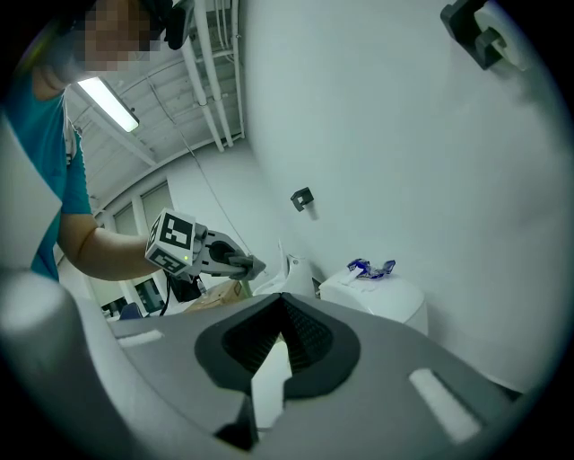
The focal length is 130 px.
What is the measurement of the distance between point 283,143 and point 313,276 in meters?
1.533

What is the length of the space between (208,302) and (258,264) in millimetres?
1287

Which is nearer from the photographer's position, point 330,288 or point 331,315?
point 331,315

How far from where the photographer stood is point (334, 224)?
82.5 centimetres

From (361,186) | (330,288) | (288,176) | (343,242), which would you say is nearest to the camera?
(330,288)

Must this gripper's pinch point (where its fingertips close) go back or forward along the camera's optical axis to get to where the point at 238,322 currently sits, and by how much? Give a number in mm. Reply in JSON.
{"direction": "back", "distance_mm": 43}

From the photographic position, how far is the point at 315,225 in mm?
1107

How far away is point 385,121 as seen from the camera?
0.290 meters

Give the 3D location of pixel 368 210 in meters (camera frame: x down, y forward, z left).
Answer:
(-0.070, 0.528, -0.355)

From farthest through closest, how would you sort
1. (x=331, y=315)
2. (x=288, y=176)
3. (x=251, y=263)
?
(x=288, y=176), (x=251, y=263), (x=331, y=315)

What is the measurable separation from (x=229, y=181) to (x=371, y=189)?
6.738ft

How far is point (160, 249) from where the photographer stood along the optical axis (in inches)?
5.81

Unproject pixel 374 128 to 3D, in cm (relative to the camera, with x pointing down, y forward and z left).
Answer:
(-31.9, 33.3, -28.7)

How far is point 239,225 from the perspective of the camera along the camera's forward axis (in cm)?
196.3

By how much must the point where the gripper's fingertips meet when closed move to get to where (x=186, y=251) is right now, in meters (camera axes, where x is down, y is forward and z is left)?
(-0.016, 0.074, 0.145)

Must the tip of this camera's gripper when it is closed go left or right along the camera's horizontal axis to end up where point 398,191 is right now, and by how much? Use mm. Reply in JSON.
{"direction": "right", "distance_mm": 378}

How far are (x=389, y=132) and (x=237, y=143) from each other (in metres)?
2.428

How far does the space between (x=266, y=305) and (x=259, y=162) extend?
2138 millimetres

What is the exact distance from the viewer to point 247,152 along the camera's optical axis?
208.9 cm

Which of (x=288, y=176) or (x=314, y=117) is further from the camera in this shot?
(x=288, y=176)

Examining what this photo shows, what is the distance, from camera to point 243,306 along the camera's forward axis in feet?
0.272

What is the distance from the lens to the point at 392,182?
1.218 feet

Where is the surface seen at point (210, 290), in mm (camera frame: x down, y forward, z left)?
(833, 1546, 982)

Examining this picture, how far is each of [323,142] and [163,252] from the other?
2.385 ft

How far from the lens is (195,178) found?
1922mm

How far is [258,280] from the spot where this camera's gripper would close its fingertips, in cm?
200.0

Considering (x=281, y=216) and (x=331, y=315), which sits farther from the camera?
(x=281, y=216)
